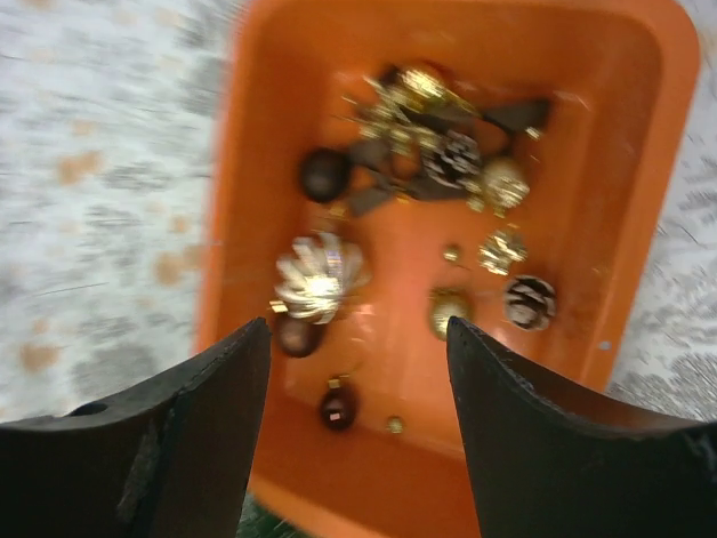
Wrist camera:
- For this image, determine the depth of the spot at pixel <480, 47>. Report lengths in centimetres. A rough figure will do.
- 30 cm
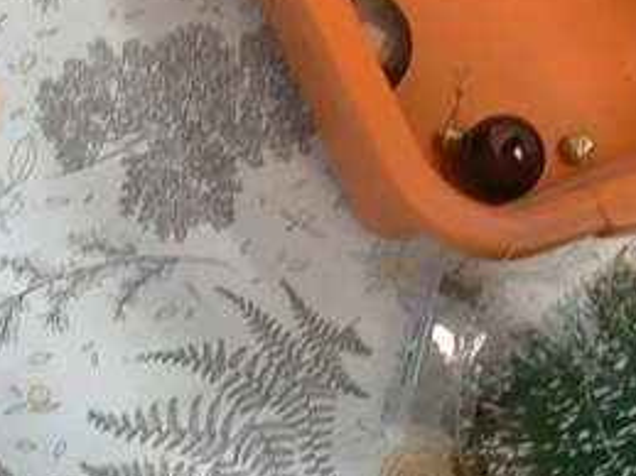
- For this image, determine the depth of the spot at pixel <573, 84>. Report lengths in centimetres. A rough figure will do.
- 47 cm
